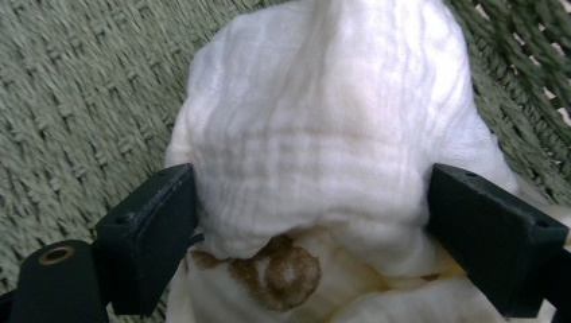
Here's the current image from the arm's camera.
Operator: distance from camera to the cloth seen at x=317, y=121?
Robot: approx. 3.2 in
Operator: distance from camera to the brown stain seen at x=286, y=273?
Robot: approx. 3.4 in
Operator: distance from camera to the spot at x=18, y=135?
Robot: approx. 4.9 in
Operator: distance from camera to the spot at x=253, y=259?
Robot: approx. 3.6 in
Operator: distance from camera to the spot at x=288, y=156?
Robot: approx. 3.2 in
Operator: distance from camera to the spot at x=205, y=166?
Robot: approx. 3.6 in
